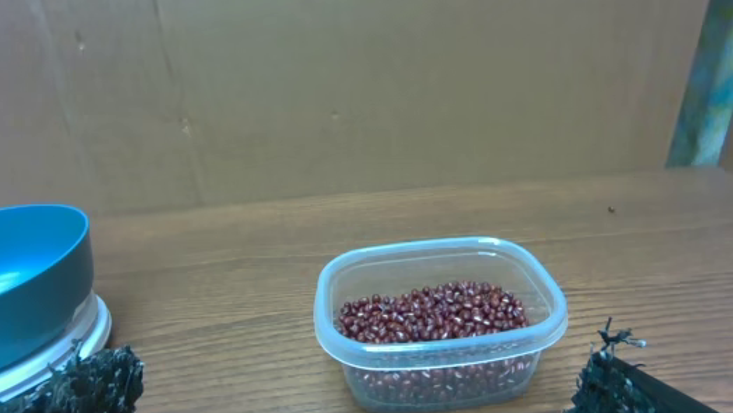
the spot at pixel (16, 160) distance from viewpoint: 581 millimeters
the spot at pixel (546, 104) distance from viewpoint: 596 millimeters
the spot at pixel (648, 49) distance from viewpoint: 573 millimeters
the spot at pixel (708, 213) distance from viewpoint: 518 millimeters
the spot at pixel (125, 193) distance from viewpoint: 611 millimeters
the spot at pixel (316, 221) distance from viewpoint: 563 millimeters
